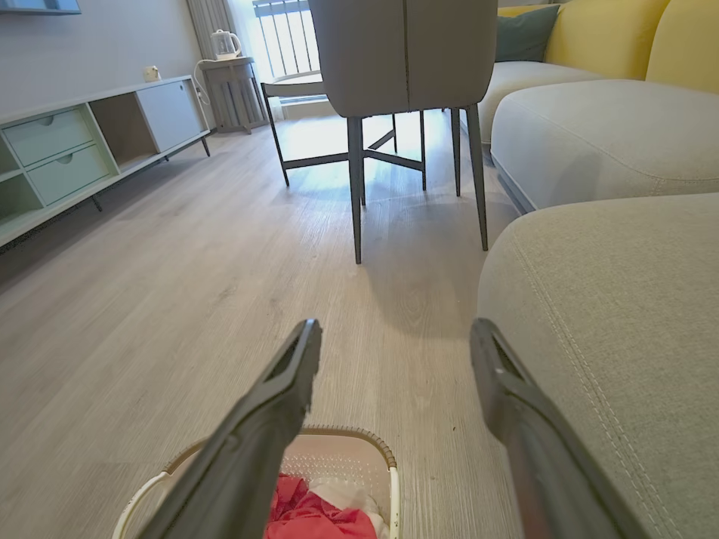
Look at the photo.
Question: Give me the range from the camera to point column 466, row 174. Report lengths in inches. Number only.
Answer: 65.8

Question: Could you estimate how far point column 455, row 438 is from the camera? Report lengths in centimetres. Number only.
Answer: 60.2

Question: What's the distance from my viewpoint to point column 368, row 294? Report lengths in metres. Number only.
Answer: 1.006

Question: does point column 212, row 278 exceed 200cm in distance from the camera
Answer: No.

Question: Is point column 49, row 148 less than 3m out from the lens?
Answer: Yes.

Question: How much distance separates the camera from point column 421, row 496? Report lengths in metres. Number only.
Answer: 0.536

